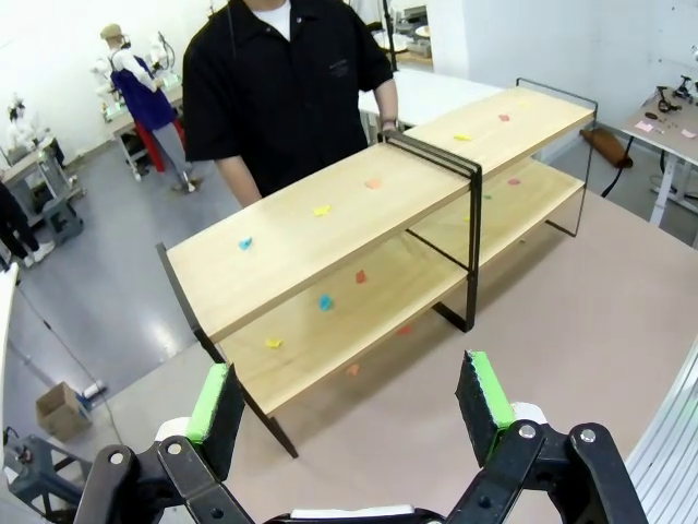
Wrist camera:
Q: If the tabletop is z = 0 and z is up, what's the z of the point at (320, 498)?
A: ~0 inches.
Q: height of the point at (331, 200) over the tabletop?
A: ~13 inches.
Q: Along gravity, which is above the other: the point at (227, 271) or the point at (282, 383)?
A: The point at (227, 271).
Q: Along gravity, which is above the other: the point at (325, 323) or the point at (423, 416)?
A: The point at (325, 323).
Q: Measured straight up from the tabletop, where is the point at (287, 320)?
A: ~6 inches.
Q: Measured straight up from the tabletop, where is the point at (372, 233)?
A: ~13 inches.
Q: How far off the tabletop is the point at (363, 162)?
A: ~13 inches.
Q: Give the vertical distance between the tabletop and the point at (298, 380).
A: ~6 inches.
